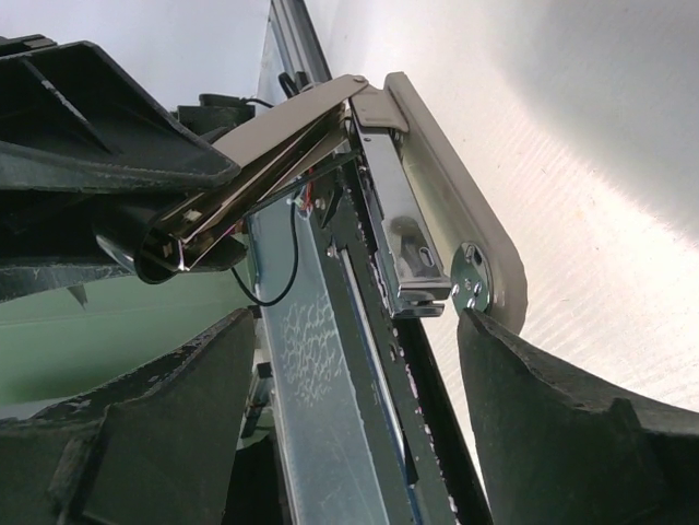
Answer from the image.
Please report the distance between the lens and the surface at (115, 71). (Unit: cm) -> 16.2 centimetres
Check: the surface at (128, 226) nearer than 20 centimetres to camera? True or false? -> True
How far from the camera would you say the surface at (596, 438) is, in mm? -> 63 millimetres
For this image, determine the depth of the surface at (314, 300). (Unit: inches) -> 23.2 inches
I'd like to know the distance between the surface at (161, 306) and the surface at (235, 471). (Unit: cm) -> 91.0 centimetres
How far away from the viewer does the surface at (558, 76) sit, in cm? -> 21.7 centimetres
